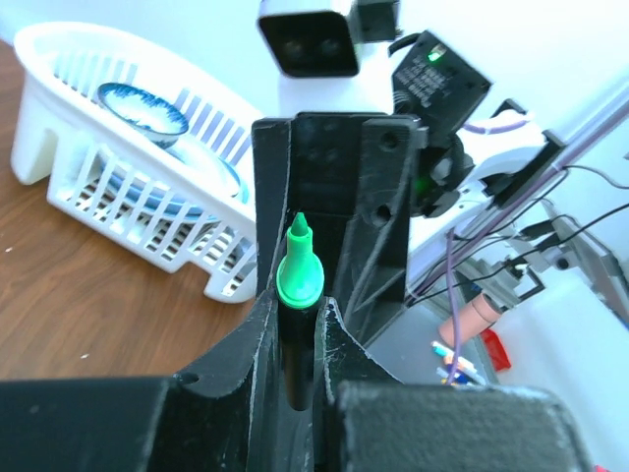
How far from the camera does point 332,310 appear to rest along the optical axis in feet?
0.398

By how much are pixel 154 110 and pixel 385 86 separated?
1.569 feet

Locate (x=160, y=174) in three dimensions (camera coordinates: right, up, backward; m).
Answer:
(-0.166, 0.067, -0.397)

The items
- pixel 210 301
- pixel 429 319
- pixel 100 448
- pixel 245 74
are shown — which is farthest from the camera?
pixel 429 319

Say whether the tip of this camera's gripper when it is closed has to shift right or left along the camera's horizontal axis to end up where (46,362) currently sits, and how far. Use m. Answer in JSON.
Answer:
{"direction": "left", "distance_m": 0.237}

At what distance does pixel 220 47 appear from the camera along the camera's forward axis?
0.674 metres

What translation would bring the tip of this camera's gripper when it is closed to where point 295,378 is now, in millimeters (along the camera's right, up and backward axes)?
(-2, -30, -2)

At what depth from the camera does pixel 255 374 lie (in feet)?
0.253

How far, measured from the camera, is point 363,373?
0.076 meters

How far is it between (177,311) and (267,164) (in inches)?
13.60

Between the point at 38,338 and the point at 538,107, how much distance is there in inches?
31.79

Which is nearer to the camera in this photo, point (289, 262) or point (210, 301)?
point (289, 262)

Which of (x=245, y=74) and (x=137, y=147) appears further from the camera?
(x=245, y=74)

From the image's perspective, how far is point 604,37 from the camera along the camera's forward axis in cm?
62.8

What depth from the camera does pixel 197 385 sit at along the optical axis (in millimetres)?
66

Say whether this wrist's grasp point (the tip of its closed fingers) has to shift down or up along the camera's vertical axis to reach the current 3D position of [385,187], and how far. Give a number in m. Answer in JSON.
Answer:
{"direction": "up", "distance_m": 0.047}

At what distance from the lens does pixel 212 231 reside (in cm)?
45.3

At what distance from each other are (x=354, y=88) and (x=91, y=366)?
352 millimetres

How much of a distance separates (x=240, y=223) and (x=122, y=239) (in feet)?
0.521

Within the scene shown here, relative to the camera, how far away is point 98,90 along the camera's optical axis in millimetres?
494

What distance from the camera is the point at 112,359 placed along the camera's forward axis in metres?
0.379

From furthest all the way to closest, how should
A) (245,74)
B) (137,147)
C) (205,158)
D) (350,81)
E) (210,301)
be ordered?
1. (245,74)
2. (205,158)
3. (210,301)
4. (137,147)
5. (350,81)

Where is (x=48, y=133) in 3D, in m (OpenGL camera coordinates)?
(-0.286, 0.111, -0.398)

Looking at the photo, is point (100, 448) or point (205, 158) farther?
point (205, 158)

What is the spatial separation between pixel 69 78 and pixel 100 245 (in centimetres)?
22.2

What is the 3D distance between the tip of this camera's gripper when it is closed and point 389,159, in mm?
73

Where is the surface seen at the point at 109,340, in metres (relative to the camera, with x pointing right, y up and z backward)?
(-0.217, -0.104, -0.390)
